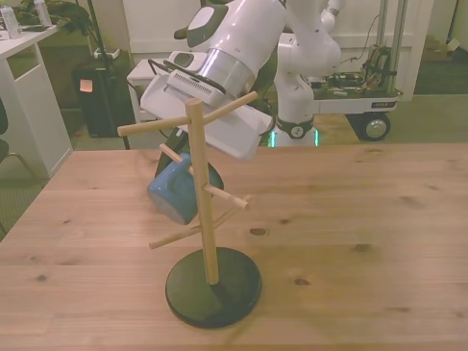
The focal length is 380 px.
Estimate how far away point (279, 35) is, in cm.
58.8
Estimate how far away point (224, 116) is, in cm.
56.0
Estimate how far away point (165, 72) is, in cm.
58.8
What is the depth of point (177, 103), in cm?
57.9
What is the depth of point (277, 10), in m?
0.567
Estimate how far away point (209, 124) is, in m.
0.559
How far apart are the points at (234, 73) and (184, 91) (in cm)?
8.8
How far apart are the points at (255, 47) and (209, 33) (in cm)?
8.4
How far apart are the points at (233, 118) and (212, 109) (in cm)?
3.6
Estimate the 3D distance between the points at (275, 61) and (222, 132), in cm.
22.8
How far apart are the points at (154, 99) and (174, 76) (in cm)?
4.8
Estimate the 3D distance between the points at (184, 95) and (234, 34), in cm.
11.7
